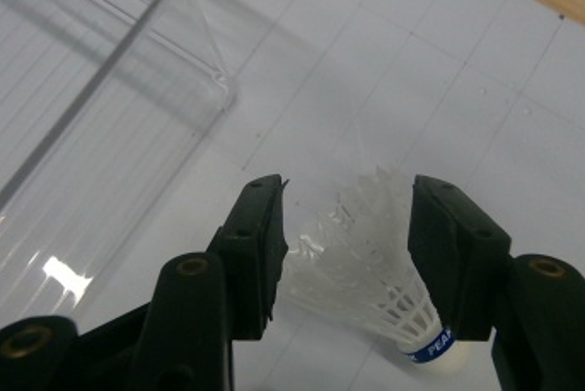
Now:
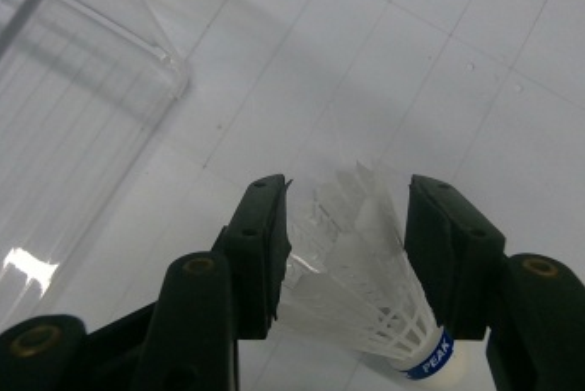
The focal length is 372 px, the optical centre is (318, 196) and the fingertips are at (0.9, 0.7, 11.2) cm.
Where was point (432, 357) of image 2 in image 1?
[437, 341]
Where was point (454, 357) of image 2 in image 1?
[457, 343]
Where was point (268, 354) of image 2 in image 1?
[293, 330]
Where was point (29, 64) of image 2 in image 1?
[109, 80]
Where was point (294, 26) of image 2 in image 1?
[327, 53]
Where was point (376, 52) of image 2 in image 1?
[397, 76]
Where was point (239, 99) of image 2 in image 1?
[277, 112]
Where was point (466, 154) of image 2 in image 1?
[477, 166]
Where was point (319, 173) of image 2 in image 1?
[343, 177]
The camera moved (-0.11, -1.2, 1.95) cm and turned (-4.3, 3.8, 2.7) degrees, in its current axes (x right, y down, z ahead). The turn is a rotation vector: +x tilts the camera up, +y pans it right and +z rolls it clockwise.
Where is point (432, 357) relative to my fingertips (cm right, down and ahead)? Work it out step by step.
Same point in image 1: (437, 341)
Lens distortion: small
With the camera's turn undone = (437, 341) rotated by (4.3, -3.8, -2.7) degrees = (413, 302)
Disparity in y = 302 - 357 = -55 px
Pixels from centre = 302 - 196 = 106 px
Depth = (focal length × move down - pixels from centre × move ahead) / disparity = (372 × (-1.2) - 106 × 1.95) / (-55) = (-446.4 - 206.7) / (-55) = -653.1 / (-55) = 11.9 cm
Right of the camera = (x - centre x) × depth / focal length = (432 - 318) × 11.9 / 372 = 3.6 cm
Down from the camera = (y - centre y) × depth / focal length = (357 - 196) × 11.9 / 372 = 5.2 cm
Offset = (right, down, depth) - fingertips = (3.6, 5.2, 11.9) - (0.9, 0.7, 11.2) = (2.7, 4.5, 0.7) cm
Between the fingers? no
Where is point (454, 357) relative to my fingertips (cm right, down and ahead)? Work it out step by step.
Same point in image 1: (457, 343)
Lens distortion: small
With the camera's turn undone = (457, 343) rotated by (4.3, -3.8, -2.7) degrees = (432, 303)
Disparity in y = 303 - 357 = -54 px
Pixels from centre = 303 - 196 = 107 px
Depth = (focal length × move down - pixels from centre × move ahead) / disparity = (372 × (-1.2) - 107 × 1.95) / (-54) = (-446.4 - 208.65) / (-54) = -655.05 / (-54) = 12.1 cm
Right of the camera = (x - centre x) × depth / focal length = (454 - 318) × 12.1 / 372 = 4.4 cm
Down from the camera = (y - centre y) × depth / focal length = (357 - 196) × 12.1 / 372 = 5.2 cm
Offset = (right, down, depth) - fingertips = (4.4, 5.2, 12.1) - (0.9, 0.7, 11.2) = (3.5, 4.5, 0.9) cm
Between the fingers? no
